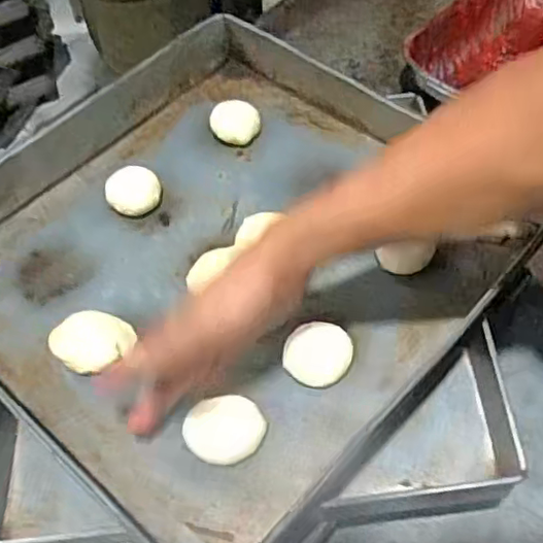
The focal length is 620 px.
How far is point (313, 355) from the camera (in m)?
0.513
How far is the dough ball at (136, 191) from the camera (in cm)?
63.6
